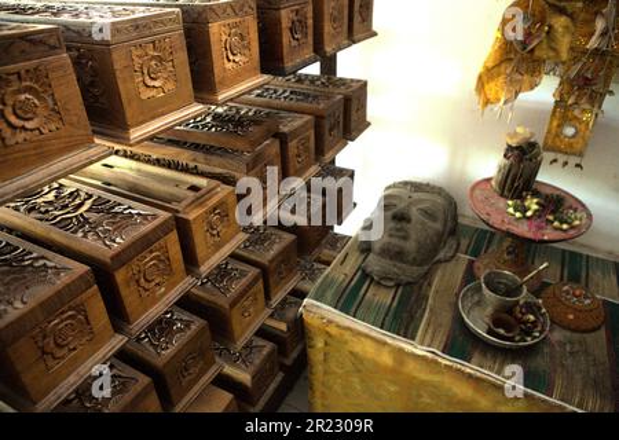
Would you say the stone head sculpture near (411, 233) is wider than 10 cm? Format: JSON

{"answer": true}

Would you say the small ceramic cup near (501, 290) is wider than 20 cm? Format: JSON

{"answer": false}

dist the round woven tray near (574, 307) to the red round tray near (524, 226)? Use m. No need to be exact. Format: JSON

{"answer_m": 0.24}

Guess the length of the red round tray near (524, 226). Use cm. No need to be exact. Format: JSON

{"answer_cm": 29}

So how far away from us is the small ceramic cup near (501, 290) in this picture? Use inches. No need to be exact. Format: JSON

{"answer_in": 50}

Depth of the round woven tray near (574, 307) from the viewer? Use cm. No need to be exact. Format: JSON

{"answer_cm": 127}

